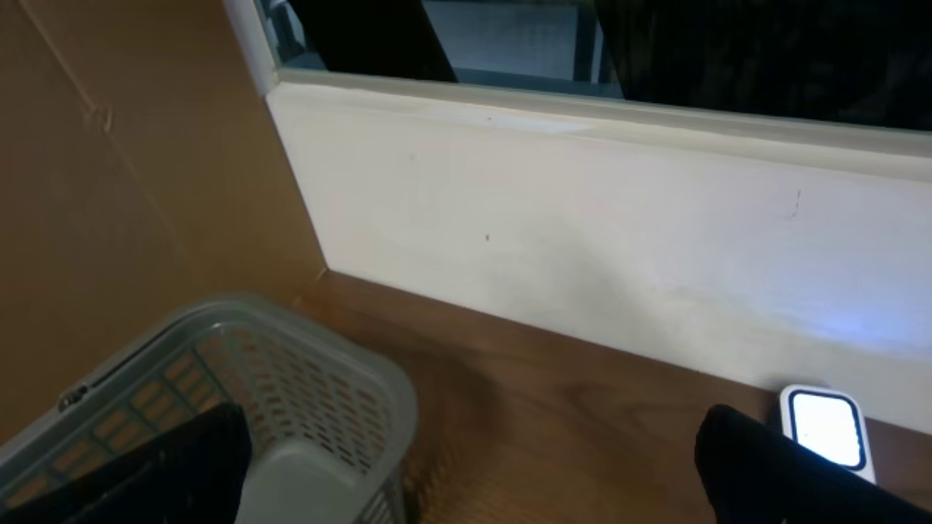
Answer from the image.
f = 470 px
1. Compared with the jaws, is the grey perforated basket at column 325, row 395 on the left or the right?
left
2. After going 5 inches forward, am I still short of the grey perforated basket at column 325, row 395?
yes
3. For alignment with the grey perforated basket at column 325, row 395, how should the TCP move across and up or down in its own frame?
6.1 inches to the left / 10.9 inches down
